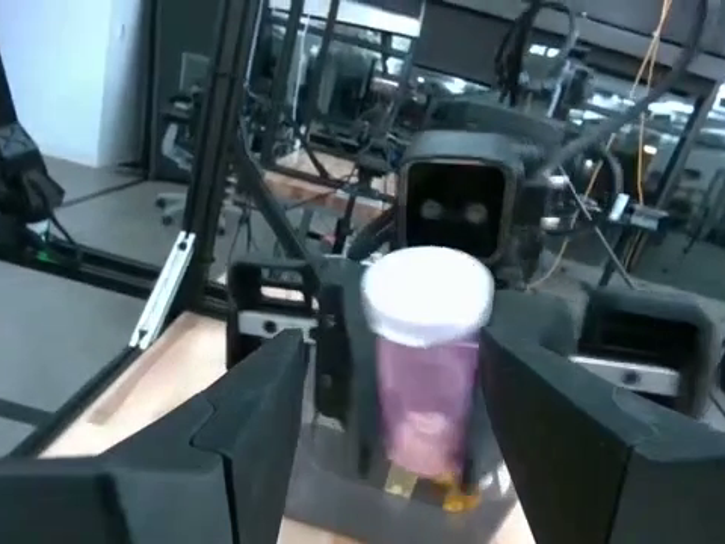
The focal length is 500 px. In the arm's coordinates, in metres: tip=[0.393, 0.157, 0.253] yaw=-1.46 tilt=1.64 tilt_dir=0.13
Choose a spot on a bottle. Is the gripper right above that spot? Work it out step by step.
Bottle: pixel (426, 370)
Where the gripper would land: (403, 353)
Gap right in the picture ≈ 0.008 m
Gap up in the picture ≈ 0.005 m, ignoring height (the point only appears below the landing spot because of the viewpoint)
Picture right, in the arm's axes = (cos(yaw), sin(yaw)) = (cos(-1.46), sin(-1.46)) = (0.111, -0.994)
Picture up, in the arm's axes = (-sin(yaw), cos(yaw)) = (0.994, 0.111)
Move = gap right * picture right + gap up * picture up = 0.008 * (0.111, -0.994) + 0.005 * (0.994, 0.111) = (0.006, -0.007) m
New position = tip + move = (0.393, 0.157) + (0.006, -0.007) = (0.399, 0.150) m
Length of the move = sqrt(0.006^2 + (-0.007)^2) = 0.009 m
Lined up (within 0.02 m)? 0.009 < 0.02, so yes
